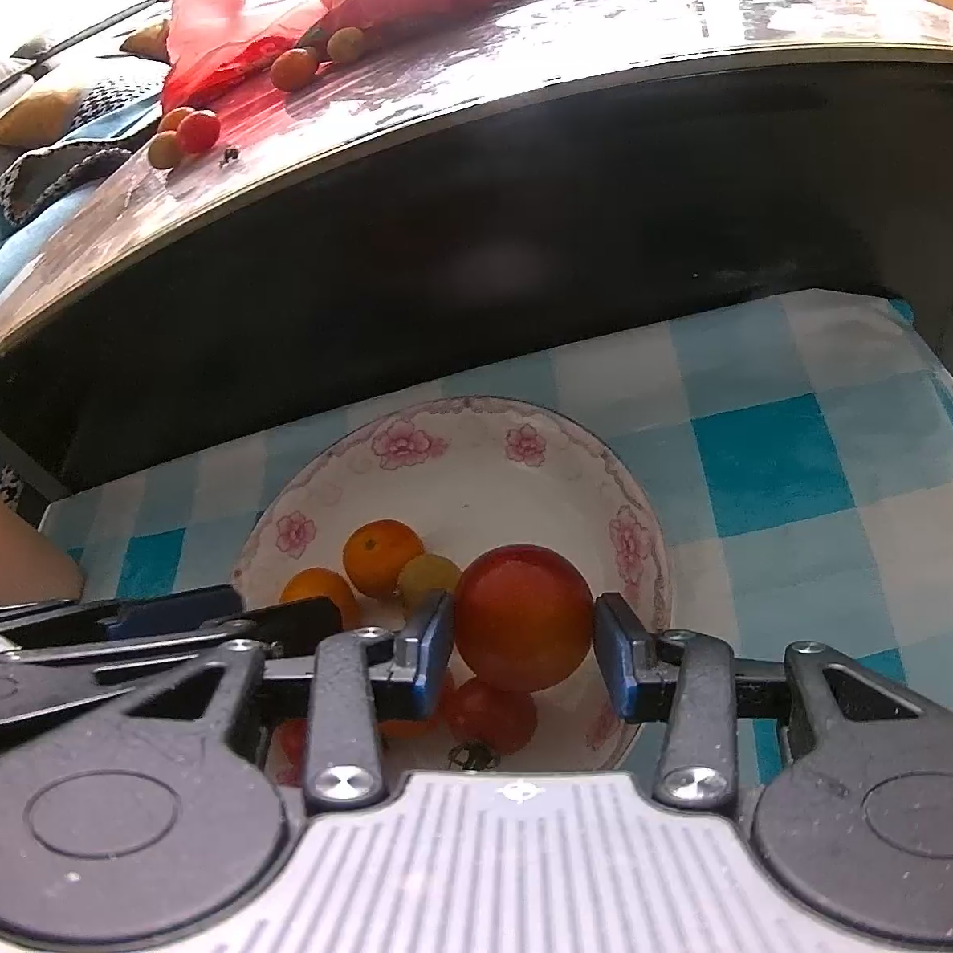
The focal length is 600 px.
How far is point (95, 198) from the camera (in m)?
0.391
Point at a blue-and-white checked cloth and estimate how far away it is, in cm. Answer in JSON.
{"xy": [825, 483], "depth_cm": 21.1}
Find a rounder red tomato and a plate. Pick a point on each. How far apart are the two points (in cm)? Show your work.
Rounder red tomato: pixel (522, 621), depth ≈ 13.6 cm
Plate: pixel (473, 472), depth ≈ 25.1 cm
Gap across the image ≈ 3.9 cm
Depth gap = 25.1 - 13.6 = 11.5 cm
Distance = sqrt(gap across the image^2 + depth gap^2) = sqrt(3.9^2 + 11.5^2) = 12.1 cm
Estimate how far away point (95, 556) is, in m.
0.326
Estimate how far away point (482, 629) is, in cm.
13.9
